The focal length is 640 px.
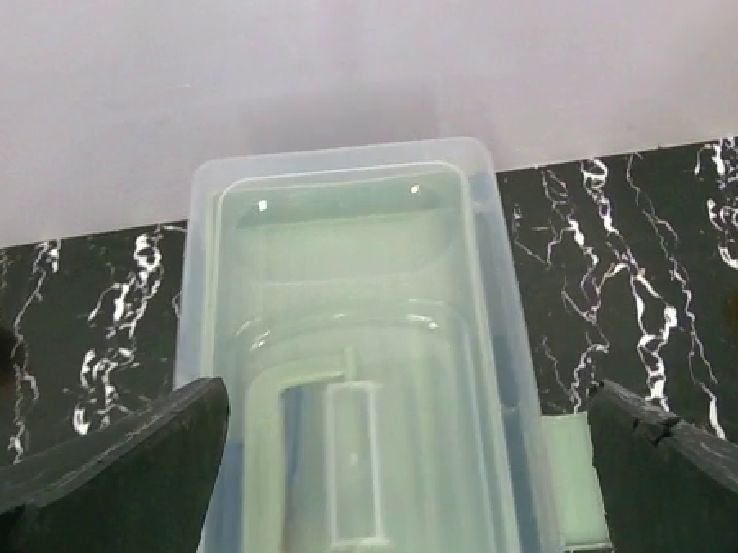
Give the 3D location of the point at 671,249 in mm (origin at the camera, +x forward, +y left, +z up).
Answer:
(590, -289, 26)

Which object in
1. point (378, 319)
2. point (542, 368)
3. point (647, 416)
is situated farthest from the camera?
point (542, 368)

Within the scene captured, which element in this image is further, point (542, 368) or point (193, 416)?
point (542, 368)

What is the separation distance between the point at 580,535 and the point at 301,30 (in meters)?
0.434

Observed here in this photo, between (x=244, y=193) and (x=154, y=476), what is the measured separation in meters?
0.307

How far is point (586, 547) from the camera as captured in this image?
0.468 meters

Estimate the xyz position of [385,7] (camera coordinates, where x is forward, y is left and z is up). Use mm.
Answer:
(463, -12, 191)

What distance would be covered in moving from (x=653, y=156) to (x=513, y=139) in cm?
15.9

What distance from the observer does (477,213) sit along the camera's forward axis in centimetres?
38.7

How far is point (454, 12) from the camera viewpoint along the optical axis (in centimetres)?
47.3

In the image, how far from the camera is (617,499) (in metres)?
0.122

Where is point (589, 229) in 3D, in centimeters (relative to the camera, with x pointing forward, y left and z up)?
(60.9, -21.5, 4.5)

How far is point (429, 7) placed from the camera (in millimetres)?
467

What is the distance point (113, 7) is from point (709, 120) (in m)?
0.537

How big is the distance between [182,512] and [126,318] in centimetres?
52.0

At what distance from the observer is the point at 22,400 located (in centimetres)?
57.6

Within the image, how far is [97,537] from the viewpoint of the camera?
0.296ft

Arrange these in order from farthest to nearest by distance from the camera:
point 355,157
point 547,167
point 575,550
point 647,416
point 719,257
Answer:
point 547,167 → point 719,257 → point 575,550 → point 355,157 → point 647,416

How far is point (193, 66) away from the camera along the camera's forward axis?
19.21 inches

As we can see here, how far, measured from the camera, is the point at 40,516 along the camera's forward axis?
0.252ft

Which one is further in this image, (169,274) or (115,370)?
(169,274)

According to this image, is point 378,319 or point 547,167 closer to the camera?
point 378,319

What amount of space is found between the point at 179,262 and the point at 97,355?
0.113 meters
